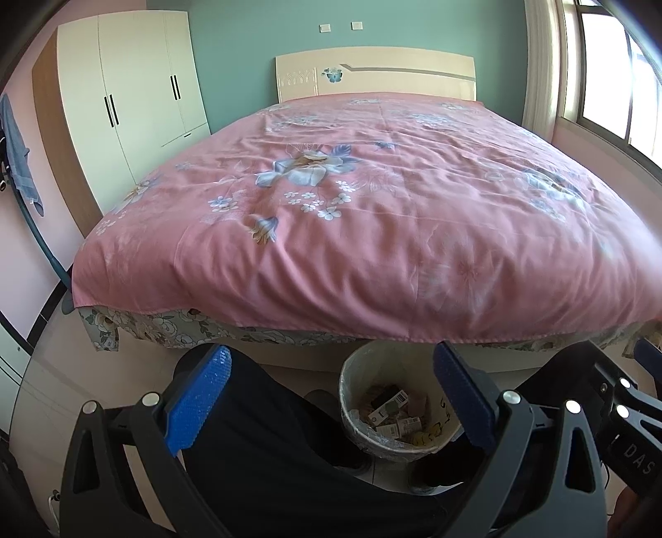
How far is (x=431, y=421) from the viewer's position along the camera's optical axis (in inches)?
20.81

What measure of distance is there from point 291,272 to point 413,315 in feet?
0.574

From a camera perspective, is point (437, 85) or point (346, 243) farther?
point (437, 85)

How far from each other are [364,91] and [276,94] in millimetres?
840

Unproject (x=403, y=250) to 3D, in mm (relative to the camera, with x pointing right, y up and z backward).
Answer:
(89, 31, -314)

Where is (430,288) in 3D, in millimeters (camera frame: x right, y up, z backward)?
(124, -17, -309)

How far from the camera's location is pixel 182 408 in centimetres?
6.6

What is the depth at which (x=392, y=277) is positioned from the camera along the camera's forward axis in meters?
0.312

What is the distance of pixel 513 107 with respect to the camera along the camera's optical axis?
5.109ft

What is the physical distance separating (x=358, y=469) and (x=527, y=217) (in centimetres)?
68.8

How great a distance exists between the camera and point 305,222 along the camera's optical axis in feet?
1.131

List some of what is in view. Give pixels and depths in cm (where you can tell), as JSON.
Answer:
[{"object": "round white waste bin", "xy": [356, 375], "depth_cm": 51.4}, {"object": "pink floral cover", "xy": [352, 215], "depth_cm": 34.3}, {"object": "white wardrobe", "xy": [124, 95]}]

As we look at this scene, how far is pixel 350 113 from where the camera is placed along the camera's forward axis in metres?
1.025

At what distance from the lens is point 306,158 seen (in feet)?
1.786

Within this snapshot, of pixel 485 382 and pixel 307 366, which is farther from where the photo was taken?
pixel 307 366

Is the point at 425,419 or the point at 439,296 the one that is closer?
the point at 439,296

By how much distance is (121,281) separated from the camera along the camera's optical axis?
0.369 m

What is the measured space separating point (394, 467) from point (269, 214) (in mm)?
676
